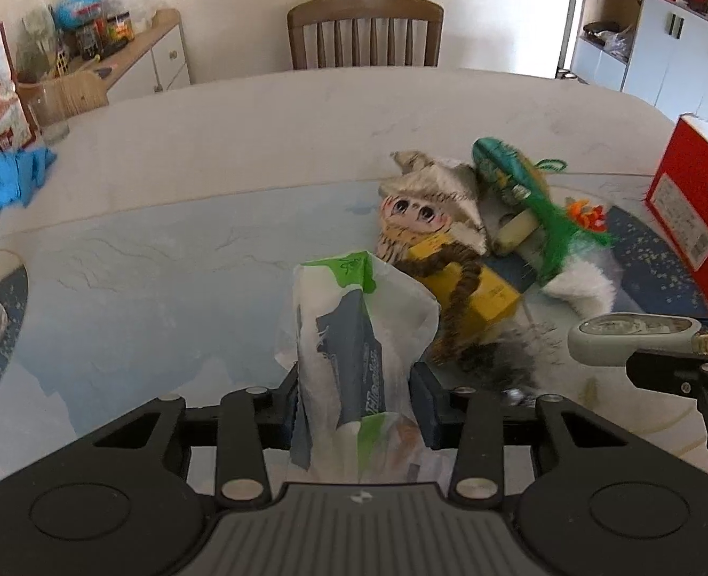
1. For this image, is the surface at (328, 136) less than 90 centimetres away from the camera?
Yep
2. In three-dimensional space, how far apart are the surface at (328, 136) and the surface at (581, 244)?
27.1 centimetres
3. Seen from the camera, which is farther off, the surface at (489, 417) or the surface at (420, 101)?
The surface at (420, 101)
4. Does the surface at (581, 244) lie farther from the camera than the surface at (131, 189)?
Nope
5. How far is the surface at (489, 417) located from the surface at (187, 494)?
6.6 centimetres
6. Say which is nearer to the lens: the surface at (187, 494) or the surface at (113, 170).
The surface at (187, 494)
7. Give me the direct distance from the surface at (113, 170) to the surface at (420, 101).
37.7 centimetres
